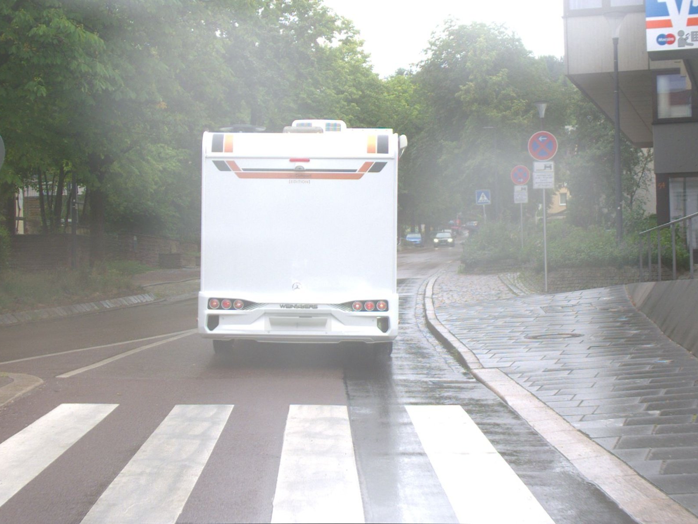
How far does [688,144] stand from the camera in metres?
43.5

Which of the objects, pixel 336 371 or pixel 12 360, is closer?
pixel 336 371

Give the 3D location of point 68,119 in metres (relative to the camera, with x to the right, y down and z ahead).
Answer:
(-6.38, -3.22, 33.94)

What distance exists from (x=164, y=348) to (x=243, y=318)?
3.33 m

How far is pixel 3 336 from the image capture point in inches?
906

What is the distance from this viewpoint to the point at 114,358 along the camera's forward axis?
1782 centimetres

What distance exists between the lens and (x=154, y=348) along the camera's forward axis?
19.3 m

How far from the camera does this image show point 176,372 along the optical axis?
16552 mm

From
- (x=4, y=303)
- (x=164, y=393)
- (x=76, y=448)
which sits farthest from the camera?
(x=4, y=303)

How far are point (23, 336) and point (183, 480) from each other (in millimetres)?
13914

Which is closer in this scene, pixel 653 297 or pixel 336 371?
pixel 336 371

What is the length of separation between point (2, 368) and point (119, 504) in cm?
890

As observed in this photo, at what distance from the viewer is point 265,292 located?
16.4 metres

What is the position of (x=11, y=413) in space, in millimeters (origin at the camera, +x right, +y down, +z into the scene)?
(-2895, 1287, 12782)

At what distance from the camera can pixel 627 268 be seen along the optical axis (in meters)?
29.9

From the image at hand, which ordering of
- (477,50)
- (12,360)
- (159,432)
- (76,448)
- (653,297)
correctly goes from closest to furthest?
(76,448) → (159,432) → (12,360) → (653,297) → (477,50)

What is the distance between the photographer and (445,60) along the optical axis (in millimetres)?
77235

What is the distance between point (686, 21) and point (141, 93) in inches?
392

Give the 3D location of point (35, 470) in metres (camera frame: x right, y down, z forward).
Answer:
(-2.03, 1.34, 9.68)

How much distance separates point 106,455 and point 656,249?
21239mm

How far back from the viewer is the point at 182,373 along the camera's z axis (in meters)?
16.3

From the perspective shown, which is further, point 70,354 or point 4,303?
point 4,303

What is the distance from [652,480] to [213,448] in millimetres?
3202
